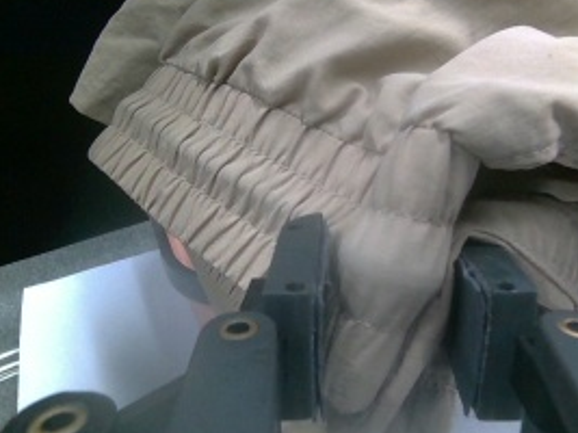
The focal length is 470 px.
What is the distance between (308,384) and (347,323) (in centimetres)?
1.4

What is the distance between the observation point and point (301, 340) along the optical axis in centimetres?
7.6

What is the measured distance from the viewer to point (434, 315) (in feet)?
0.274

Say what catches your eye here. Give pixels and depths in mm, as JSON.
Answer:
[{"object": "cloth", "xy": [388, 260], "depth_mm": 80}]

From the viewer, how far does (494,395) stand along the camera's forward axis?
7.4cm

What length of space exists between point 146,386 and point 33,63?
87.6cm

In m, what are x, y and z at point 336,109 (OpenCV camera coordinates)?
(0.014, -0.031, 0.138)

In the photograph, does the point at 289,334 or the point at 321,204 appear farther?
the point at 321,204

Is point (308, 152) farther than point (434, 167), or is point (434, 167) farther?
point (308, 152)

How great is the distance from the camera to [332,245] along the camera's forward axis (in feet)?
0.311

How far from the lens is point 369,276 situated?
8.2 centimetres

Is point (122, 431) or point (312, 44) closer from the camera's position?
point (122, 431)

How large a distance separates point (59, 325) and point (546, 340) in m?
0.315

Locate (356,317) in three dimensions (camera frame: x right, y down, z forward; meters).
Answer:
(0.012, 0.018, 0.085)

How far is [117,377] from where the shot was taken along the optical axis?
0.915 feet

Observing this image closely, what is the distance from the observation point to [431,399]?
0.088 metres

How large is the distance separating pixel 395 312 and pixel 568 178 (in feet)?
0.140

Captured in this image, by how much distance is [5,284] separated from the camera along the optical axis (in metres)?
1.447
